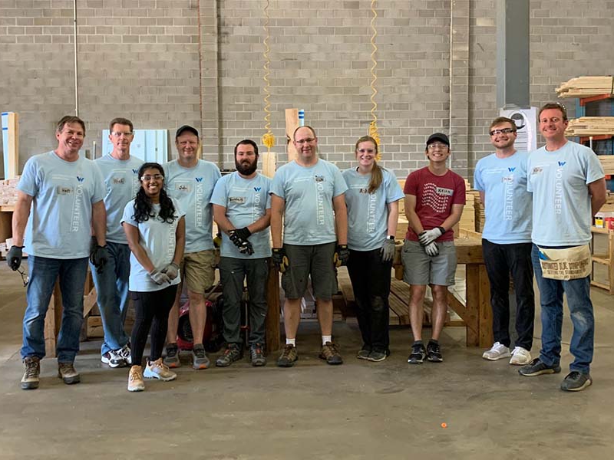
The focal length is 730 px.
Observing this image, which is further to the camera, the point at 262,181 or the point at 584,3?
the point at 584,3

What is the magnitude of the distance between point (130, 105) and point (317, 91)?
3388 mm

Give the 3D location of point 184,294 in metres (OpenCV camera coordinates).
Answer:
(-1.23, 0.64, 7.37)

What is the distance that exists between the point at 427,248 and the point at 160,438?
7.49ft

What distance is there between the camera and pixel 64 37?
1316cm

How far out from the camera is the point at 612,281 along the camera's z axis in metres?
8.02

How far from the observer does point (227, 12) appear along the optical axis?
13257 millimetres

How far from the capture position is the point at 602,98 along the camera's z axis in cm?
1332

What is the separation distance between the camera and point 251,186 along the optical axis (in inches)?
200

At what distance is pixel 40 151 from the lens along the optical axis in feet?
44.1

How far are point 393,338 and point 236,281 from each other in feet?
5.21

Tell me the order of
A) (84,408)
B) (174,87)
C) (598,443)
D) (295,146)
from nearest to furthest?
(598,443) < (84,408) < (295,146) < (174,87)

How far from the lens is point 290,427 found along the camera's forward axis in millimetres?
3806

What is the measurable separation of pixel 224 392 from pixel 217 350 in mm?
1167

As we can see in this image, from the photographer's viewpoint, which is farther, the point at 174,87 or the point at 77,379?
the point at 174,87

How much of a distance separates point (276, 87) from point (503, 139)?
8874 millimetres

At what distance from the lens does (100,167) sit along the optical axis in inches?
197

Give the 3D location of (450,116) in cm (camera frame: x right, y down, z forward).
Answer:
(268, -211, 1358)

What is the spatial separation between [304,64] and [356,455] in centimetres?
1078

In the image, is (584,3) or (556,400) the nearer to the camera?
(556,400)

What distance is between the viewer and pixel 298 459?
336cm

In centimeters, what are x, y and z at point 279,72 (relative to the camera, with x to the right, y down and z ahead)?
(-50, -288, 1335)

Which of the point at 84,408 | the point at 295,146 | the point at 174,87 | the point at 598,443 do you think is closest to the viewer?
the point at 598,443
